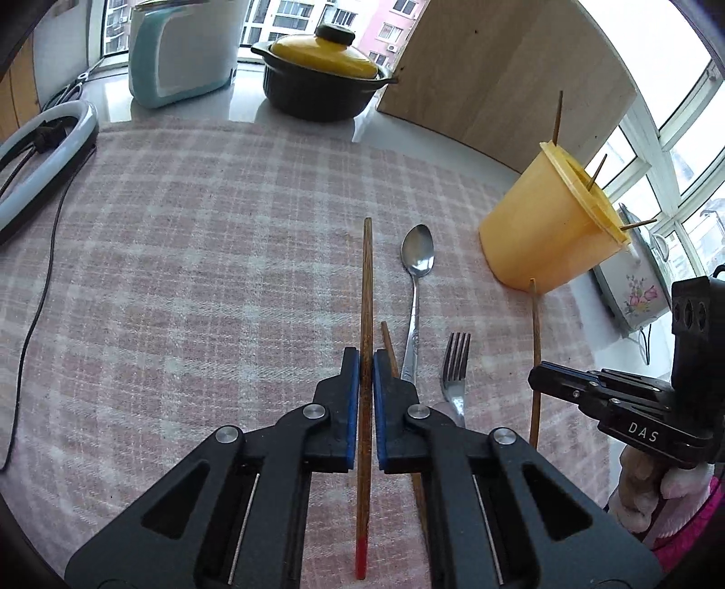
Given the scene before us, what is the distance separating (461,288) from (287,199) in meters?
0.178

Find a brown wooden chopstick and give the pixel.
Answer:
(367,281)

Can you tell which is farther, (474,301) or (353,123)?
(353,123)

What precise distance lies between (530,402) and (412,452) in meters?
0.229

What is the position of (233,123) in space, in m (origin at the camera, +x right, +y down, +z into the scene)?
(-0.148, -0.185, 0.254)

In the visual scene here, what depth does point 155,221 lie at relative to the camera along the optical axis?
17.0 centimetres

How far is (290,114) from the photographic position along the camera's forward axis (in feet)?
0.969

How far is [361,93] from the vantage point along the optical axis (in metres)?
0.282

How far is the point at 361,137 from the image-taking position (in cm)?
32.6

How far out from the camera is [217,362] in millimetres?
148

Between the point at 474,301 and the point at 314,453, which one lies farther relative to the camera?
the point at 474,301

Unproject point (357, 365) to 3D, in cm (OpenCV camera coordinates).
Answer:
(-0.2, 3.1, 10.7)

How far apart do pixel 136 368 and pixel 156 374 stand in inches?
0.61

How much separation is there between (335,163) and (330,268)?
133mm

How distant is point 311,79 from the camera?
243 mm

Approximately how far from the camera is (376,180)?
28.5 centimetres

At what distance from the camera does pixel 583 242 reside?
0.196m

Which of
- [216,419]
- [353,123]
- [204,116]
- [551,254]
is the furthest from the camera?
[353,123]
